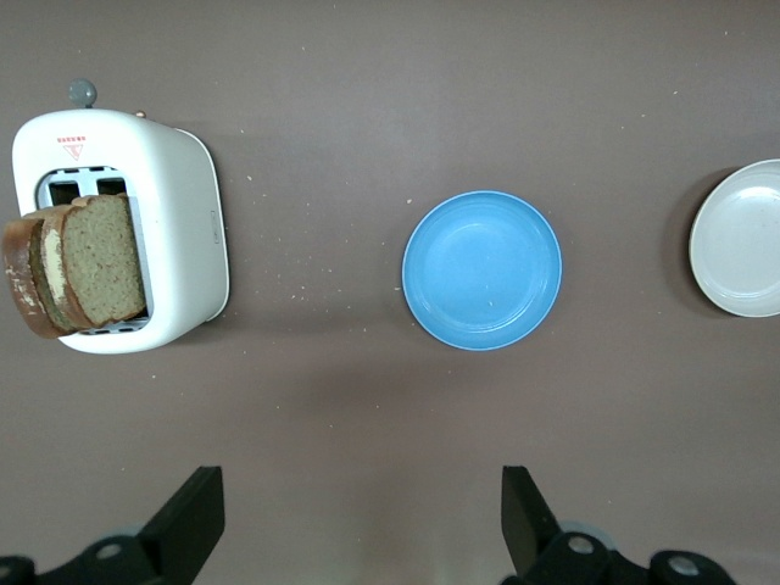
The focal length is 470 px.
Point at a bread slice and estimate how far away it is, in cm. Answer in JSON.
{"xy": [88, 249], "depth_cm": 38.1}
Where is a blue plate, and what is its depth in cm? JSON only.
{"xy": [483, 255], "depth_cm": 59.6}
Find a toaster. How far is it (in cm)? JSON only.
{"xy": [88, 151], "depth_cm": 40.8}
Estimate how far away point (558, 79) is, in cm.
56.5
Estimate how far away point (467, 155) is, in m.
0.578
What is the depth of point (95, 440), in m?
0.629
